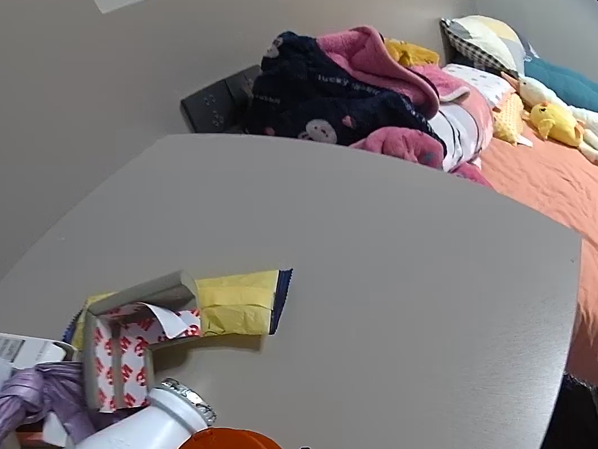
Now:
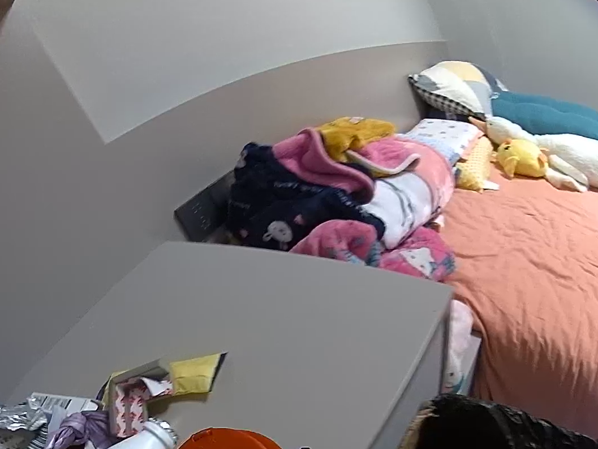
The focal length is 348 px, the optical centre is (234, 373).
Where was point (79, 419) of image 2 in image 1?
[31, 382]
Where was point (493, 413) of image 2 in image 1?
[594, 398]
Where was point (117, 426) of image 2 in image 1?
[99, 393]
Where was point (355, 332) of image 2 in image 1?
[488, 266]
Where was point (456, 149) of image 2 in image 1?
[491, 98]
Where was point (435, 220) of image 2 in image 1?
[474, 161]
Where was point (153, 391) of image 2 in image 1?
[167, 329]
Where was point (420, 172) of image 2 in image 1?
[467, 107]
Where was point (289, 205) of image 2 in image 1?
[335, 104]
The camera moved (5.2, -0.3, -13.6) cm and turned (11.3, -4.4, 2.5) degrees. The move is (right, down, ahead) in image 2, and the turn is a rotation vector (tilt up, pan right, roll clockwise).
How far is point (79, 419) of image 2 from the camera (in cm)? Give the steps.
Same point in image 1: (31, 382)
Lens distortion: too large to triangulate
Depth by eye ≈ 29.0 cm
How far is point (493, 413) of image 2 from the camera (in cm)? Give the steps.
Same point in image 1: (594, 398)
Lens distortion: too large to triangulate
Depth by eye ≈ 27.4 cm
